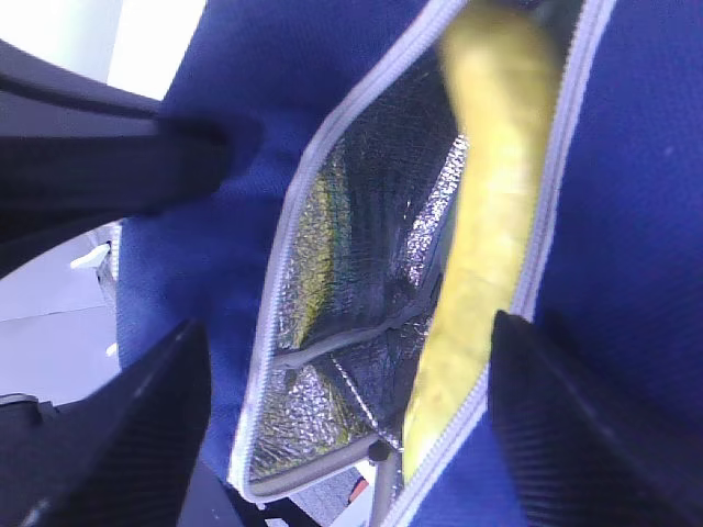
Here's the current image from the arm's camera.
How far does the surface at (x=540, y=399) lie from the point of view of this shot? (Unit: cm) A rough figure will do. 9
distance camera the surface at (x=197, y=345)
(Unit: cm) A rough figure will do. 11
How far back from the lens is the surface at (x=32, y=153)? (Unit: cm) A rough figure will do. 13
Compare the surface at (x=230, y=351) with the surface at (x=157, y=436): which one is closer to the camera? surface at (x=157, y=436)
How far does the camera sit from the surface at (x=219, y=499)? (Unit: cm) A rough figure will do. 51
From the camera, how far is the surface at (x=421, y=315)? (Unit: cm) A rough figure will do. 32
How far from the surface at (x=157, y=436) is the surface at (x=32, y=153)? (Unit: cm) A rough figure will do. 8
